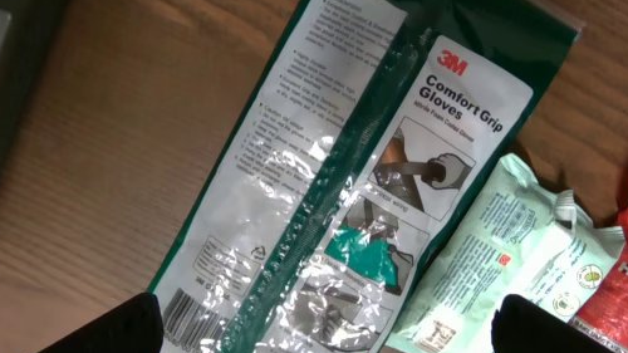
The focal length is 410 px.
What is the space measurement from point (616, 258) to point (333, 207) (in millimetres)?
150

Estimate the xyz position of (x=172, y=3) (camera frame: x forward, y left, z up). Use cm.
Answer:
(22.9, 7.9, 9.7)

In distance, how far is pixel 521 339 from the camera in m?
0.082

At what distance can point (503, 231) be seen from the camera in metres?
0.210

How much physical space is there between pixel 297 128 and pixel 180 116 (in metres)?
0.071

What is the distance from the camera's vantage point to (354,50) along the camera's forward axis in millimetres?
213

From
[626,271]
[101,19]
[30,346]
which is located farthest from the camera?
[30,346]

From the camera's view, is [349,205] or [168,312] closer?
[349,205]

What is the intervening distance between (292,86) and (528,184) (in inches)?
5.40

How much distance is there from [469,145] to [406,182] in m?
0.039

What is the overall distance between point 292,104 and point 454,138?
0.088m

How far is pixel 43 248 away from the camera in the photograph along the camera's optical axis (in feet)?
0.833

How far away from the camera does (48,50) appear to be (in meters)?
0.237

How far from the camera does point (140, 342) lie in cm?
8.7

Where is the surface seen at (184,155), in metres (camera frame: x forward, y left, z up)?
(0.240, 0.076, 0.013)

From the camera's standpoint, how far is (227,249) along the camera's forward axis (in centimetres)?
23.3

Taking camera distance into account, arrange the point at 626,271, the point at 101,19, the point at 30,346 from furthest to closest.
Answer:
1. the point at 30,346
2. the point at 101,19
3. the point at 626,271

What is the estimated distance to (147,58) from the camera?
234mm

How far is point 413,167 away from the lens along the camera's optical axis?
8.40 inches

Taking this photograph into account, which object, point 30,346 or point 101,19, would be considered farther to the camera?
point 30,346

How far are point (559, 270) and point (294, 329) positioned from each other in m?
0.146

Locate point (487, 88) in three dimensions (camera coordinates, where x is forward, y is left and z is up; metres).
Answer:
(0.211, -0.092, 0.046)

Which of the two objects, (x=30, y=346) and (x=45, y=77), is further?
(x=30, y=346)
